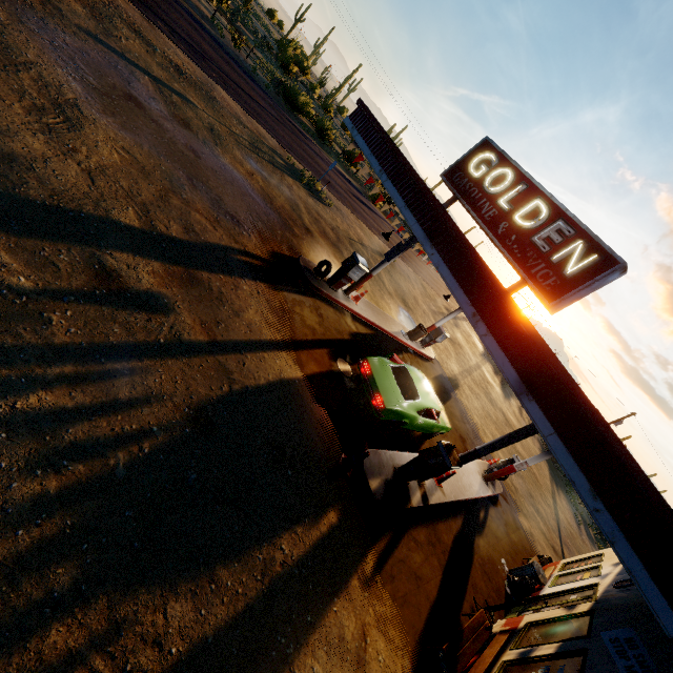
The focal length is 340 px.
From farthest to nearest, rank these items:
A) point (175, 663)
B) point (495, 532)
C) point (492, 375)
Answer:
point (492, 375), point (495, 532), point (175, 663)

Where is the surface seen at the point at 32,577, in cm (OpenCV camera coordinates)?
(-287, 227, 317)

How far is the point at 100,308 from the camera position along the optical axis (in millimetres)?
5195

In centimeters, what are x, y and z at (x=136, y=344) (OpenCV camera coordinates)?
(-317, 12, 533)

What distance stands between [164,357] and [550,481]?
1235 inches

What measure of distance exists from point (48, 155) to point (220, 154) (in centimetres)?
684

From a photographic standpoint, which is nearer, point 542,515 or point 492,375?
point 542,515

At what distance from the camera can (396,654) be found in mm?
5930

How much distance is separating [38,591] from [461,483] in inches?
465

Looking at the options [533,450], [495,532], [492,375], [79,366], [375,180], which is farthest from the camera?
[375,180]

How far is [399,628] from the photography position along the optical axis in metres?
6.36

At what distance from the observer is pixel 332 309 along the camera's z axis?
1226cm

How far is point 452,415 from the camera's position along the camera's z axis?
16.6 metres

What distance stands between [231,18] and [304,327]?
34927mm

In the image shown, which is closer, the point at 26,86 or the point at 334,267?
the point at 26,86

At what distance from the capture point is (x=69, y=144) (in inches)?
260

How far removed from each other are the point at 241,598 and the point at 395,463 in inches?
218

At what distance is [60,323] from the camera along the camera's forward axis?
15.2ft

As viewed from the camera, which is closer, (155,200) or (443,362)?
(155,200)

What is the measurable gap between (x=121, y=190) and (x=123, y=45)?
7.56 meters

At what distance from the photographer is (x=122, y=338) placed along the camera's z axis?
520 cm

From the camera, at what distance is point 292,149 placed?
65.7 feet

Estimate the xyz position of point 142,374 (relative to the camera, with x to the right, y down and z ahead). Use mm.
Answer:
(-2959, 585, 5133)
